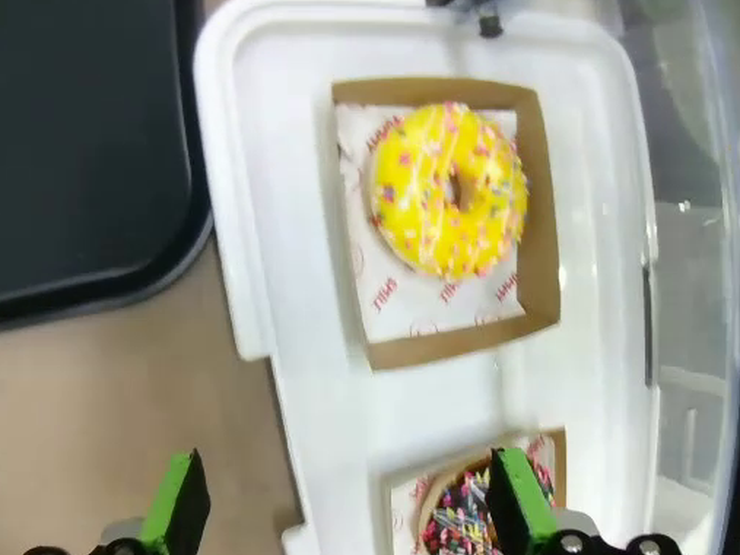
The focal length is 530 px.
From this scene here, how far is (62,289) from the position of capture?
22.7 cm

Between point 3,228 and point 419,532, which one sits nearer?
point 3,228

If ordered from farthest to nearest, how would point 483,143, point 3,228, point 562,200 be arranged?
point 562,200 > point 483,143 > point 3,228

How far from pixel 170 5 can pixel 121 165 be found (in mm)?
90

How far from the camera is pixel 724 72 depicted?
5.75 inches

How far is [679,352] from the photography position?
36.0 centimetres

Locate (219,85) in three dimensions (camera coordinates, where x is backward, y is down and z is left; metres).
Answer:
(-0.232, -0.091, 0.071)

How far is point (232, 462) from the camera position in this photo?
0.880 ft

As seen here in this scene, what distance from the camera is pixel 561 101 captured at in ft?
1.119

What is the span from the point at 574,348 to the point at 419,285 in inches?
5.58

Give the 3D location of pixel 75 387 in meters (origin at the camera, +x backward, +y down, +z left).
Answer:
(-0.234, 0.054, 0.149)

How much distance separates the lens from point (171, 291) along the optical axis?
9.90 inches

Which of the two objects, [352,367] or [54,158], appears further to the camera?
[352,367]

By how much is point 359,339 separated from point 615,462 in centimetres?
26.6

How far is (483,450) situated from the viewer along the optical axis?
1.009 ft

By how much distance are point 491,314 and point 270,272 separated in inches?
5.47

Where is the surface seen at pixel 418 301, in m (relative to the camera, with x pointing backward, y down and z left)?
(-0.299, 0.014, -0.027)

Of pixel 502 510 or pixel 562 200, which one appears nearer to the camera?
pixel 502 510

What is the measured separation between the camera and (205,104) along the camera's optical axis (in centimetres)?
22.7

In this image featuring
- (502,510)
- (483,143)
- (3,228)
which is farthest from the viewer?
(483,143)

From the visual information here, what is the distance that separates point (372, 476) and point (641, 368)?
232 mm

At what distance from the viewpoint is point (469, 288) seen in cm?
31.3

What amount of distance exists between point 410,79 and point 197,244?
0.446ft
